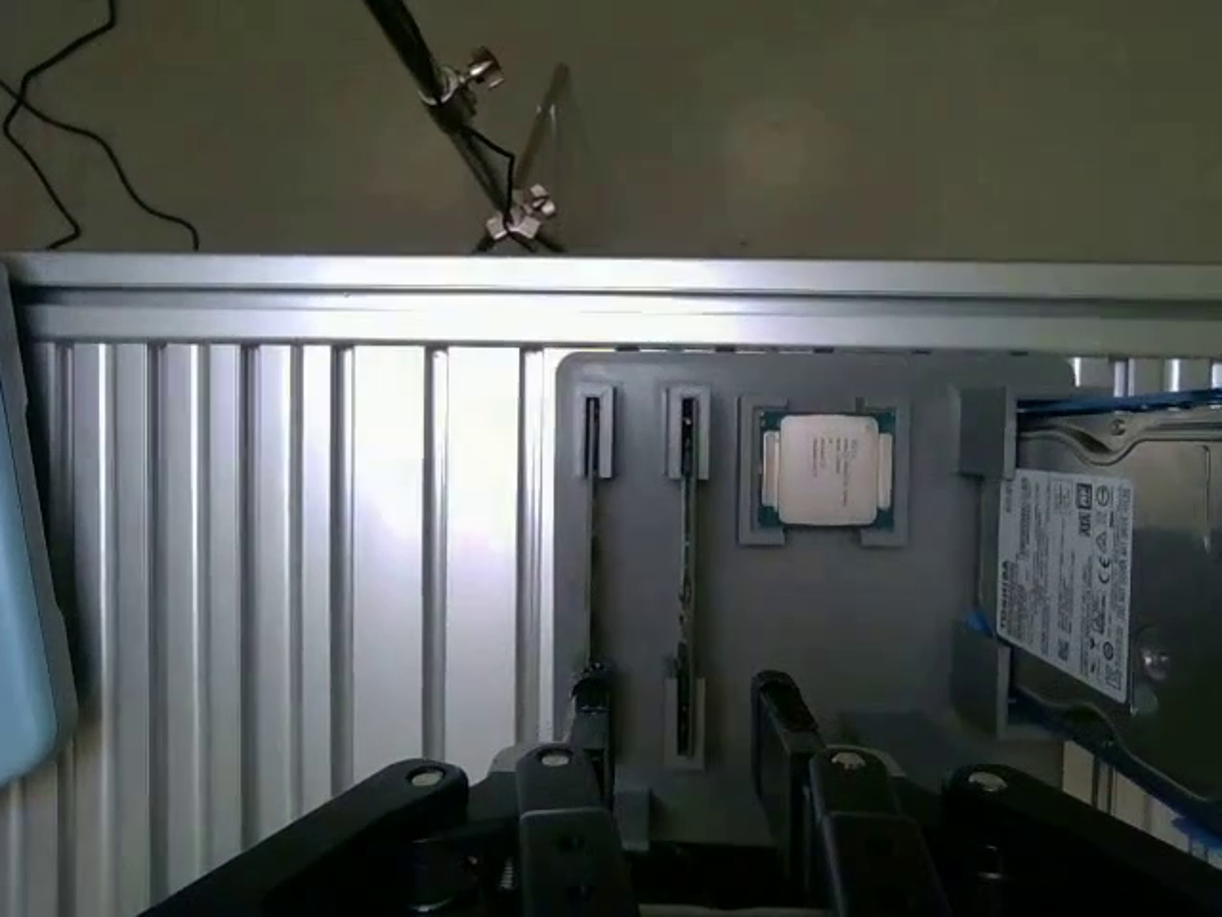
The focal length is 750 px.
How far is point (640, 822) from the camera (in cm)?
28.5
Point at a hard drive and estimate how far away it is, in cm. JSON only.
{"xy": [1110, 554], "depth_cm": 21.0}
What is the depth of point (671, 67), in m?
1.144
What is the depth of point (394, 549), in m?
0.314
